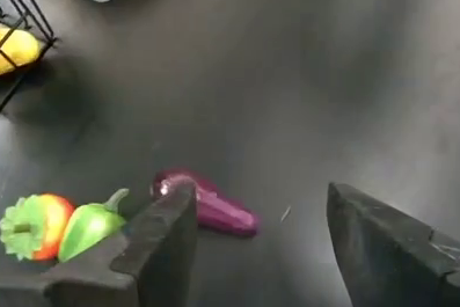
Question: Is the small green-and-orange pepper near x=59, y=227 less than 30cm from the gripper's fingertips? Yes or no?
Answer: Yes.

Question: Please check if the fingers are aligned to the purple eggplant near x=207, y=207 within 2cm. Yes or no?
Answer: No.

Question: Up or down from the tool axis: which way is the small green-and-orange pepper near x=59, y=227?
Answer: Down.

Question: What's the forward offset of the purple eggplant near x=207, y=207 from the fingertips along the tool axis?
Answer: 7cm.

